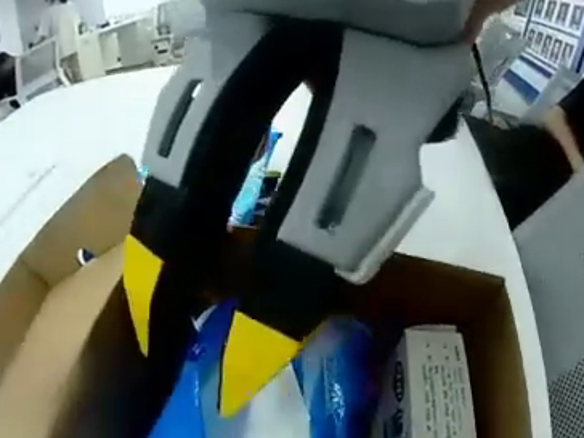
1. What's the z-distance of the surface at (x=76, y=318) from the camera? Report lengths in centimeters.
11.9 centimeters
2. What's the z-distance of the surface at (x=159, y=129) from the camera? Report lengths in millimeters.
103 millimeters
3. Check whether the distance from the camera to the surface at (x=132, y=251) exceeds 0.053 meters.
yep
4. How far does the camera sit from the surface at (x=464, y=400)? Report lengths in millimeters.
102 millimeters
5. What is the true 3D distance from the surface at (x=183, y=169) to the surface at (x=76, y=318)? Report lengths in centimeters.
8.3 centimeters
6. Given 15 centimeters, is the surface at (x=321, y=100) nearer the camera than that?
yep
